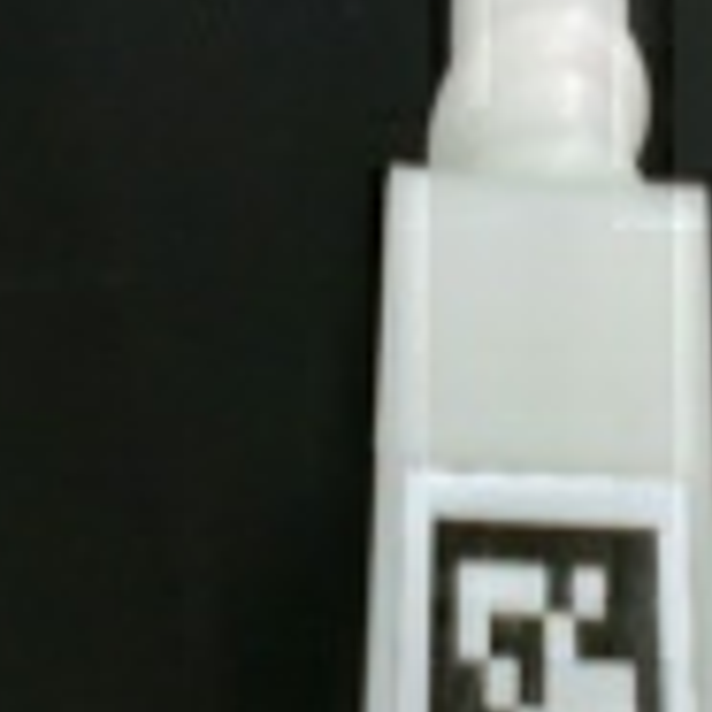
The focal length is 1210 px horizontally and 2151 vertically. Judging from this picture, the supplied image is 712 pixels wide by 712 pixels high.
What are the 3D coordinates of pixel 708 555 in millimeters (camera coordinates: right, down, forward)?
(30, 9, 99)

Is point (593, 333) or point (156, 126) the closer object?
point (593, 333)

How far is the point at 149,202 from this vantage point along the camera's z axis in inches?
6.02

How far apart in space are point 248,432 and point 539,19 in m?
0.043

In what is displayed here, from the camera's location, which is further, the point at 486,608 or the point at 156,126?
the point at 156,126

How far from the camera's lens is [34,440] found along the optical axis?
0.471ft

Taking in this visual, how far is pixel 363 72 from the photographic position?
0.157 metres

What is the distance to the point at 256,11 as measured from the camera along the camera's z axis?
0.161 metres

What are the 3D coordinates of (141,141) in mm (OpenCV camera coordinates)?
(-26, -15, 156)

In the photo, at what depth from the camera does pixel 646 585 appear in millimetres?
98

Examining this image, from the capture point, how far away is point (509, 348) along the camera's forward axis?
0.106 meters

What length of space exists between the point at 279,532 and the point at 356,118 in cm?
3.4

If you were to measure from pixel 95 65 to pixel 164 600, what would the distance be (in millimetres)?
44

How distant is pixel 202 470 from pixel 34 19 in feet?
0.146

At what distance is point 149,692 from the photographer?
5.23 inches

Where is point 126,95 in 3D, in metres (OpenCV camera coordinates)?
(-0.028, -0.018, 0.158)

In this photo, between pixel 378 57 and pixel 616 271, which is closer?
pixel 616 271

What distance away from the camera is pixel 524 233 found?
0.361 ft

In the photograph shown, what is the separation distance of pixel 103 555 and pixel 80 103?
0.036 metres

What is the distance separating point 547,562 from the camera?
0.327ft
